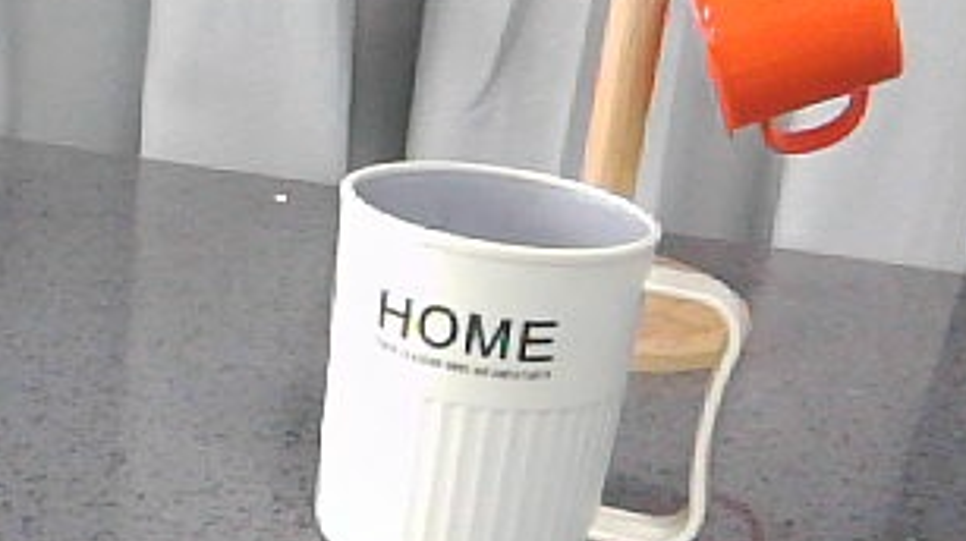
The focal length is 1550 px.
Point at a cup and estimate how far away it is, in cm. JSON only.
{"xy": [797, 11], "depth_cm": 55.2}
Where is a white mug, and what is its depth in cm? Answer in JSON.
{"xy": [489, 284], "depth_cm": 36.4}
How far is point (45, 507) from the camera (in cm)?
41.8
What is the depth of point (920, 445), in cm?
54.5
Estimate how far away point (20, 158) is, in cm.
73.6
